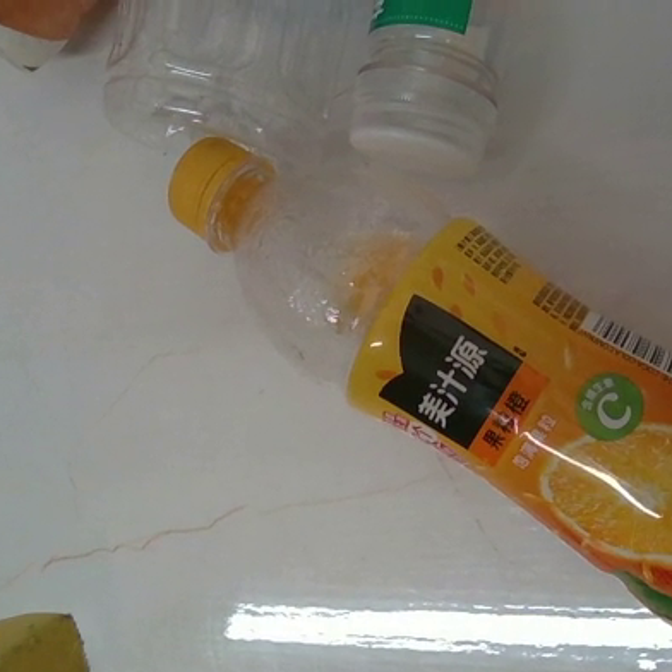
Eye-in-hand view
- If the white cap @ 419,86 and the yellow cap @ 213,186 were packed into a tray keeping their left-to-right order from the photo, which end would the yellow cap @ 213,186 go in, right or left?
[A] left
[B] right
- A
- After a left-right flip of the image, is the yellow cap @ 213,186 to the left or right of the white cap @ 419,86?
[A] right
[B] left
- A
